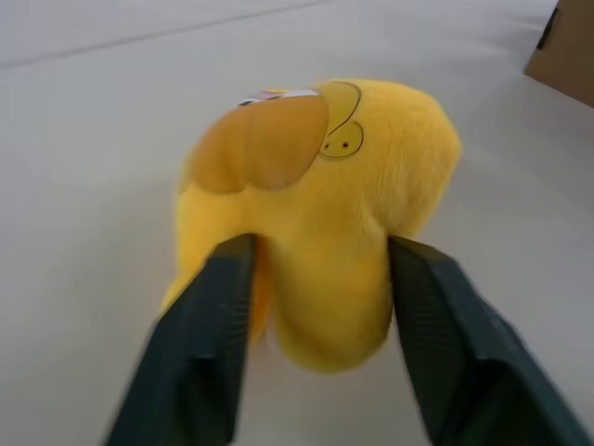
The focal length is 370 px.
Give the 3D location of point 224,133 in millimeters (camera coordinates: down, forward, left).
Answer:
(-28, 112, 22)

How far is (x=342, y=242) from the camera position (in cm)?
8.9

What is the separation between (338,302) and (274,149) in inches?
1.80

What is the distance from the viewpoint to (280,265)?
3.76 inches

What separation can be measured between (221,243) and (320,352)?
0.04m

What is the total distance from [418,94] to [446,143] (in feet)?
0.06

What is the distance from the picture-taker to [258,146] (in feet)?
0.34

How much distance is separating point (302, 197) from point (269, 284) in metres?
0.03

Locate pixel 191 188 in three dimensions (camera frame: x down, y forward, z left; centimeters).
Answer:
(-1.1, 11.5, 3.3)

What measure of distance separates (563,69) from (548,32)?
0.03 meters

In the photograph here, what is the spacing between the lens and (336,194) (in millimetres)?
92

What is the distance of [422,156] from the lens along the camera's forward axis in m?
0.10

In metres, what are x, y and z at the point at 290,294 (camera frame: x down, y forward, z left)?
(0.018, 0.093, 0.001)

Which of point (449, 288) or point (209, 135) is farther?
point (209, 135)

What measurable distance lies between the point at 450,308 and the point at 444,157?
0.05 m

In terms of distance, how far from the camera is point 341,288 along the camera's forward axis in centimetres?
8.8

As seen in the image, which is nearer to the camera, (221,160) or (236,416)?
(236,416)

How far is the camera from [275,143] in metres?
0.10

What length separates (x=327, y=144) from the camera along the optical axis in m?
0.10

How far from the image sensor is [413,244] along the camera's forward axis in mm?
87
